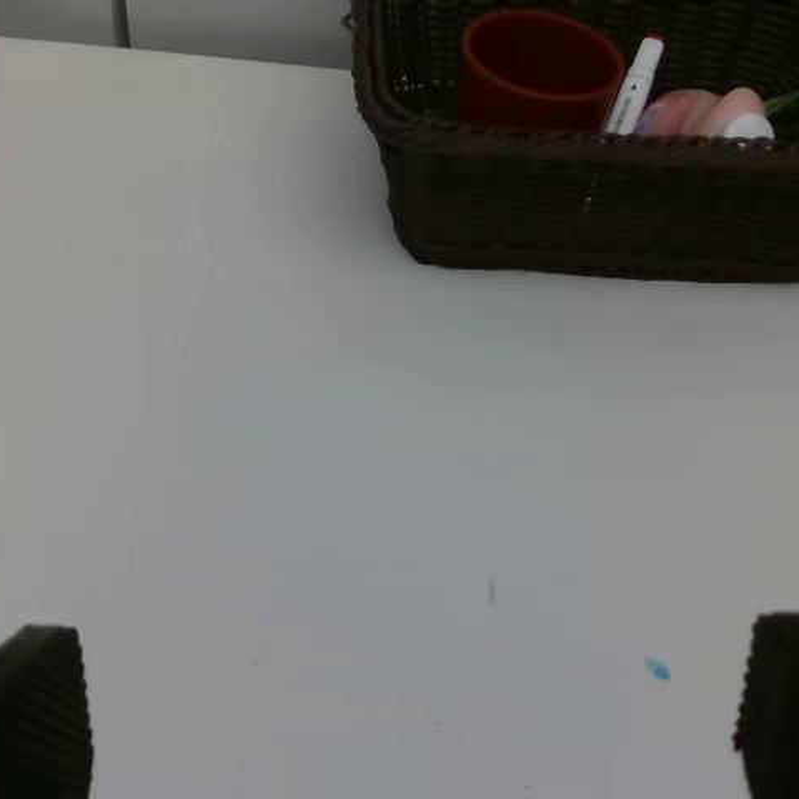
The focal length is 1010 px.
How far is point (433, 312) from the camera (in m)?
0.538
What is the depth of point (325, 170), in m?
0.604
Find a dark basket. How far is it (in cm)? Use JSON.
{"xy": [580, 203], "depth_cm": 50.5}
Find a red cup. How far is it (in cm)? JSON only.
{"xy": [541, 70], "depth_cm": 57.6}
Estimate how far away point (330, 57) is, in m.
0.681
